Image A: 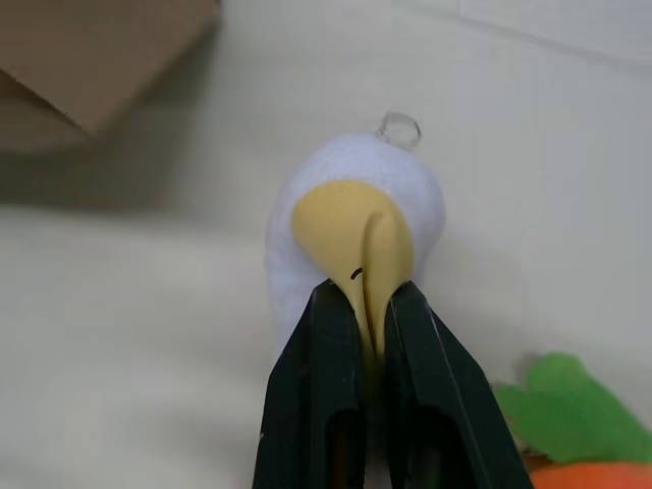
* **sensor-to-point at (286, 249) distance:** 99 mm.
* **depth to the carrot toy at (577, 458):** 116 mm.
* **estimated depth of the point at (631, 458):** 114 mm.
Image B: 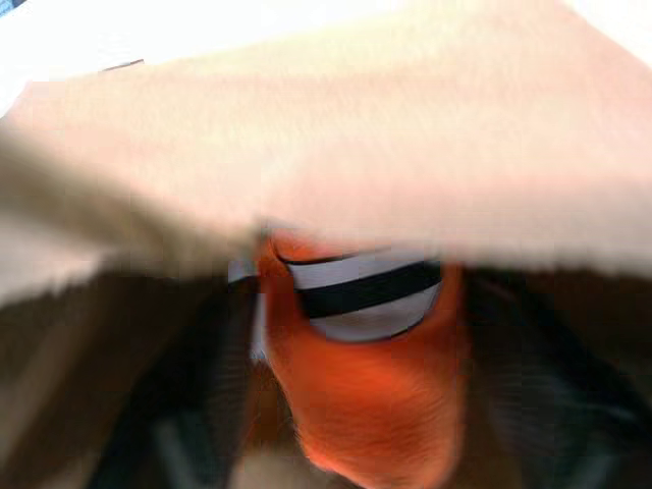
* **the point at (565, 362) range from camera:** 64 mm.
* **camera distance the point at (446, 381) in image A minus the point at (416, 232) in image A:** -28 mm.
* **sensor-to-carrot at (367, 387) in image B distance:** 87 mm.
